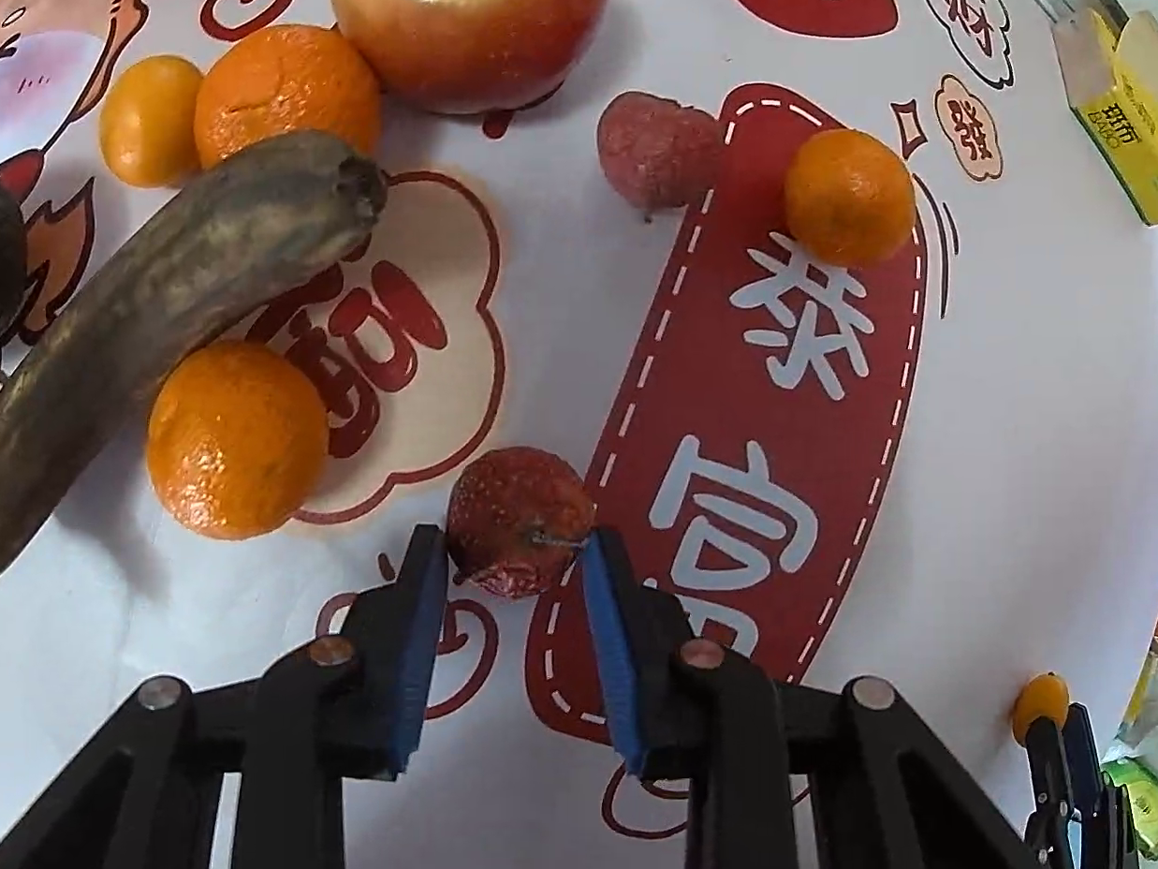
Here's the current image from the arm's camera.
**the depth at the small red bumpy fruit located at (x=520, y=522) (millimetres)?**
114 mm

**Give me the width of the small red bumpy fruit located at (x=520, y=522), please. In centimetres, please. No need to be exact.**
3 cm

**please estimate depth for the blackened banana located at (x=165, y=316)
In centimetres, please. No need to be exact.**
10 cm

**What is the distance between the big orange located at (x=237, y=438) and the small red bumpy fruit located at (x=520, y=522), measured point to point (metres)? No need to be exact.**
0.06 m

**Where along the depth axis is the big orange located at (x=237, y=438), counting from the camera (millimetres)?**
98 mm

